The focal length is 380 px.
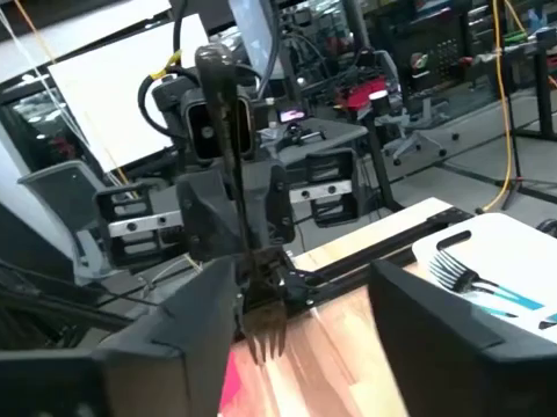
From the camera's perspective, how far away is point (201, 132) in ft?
0.94

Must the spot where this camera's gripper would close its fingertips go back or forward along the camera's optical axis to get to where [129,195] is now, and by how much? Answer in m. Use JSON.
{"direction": "forward", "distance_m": 0.153}

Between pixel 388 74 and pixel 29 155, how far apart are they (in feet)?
9.66

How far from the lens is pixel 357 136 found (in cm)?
100.4

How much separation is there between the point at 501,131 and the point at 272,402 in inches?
147.18

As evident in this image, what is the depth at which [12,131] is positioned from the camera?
305.0cm

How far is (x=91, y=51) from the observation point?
9.078 feet

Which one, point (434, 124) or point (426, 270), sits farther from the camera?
point (434, 124)

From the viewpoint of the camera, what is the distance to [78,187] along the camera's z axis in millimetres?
1933

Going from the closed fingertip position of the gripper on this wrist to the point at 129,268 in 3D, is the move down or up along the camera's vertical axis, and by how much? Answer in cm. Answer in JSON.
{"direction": "down", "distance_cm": 2.5}

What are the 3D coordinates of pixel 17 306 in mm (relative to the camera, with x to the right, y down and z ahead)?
(-361, 136, 511)

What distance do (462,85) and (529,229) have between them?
208.5cm

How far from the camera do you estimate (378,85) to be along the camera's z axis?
244.4 centimetres

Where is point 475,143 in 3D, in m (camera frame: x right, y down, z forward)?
(1.784, -0.595, 3.403)

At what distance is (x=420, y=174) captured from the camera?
10.549 ft

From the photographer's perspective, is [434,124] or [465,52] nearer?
[465,52]

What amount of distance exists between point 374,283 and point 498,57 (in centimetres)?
267.1

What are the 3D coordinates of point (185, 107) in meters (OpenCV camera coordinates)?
(-0.073, -0.079, 0.291)

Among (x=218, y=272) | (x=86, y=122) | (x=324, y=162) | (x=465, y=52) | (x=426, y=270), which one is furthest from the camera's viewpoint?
(x=86, y=122)

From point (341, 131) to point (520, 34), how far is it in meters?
2.39

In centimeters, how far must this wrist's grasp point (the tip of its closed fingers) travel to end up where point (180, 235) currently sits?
18.1

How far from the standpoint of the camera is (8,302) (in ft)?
1.67

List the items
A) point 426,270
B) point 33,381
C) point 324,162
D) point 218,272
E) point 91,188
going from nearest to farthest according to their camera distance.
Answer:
point 33,381, point 218,272, point 324,162, point 426,270, point 91,188

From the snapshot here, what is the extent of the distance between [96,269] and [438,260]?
6.552 feet

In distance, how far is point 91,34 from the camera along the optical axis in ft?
9.48

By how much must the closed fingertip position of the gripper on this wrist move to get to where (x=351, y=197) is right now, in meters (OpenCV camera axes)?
(0.046, -0.027, 0.178)

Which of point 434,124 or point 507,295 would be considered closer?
point 507,295
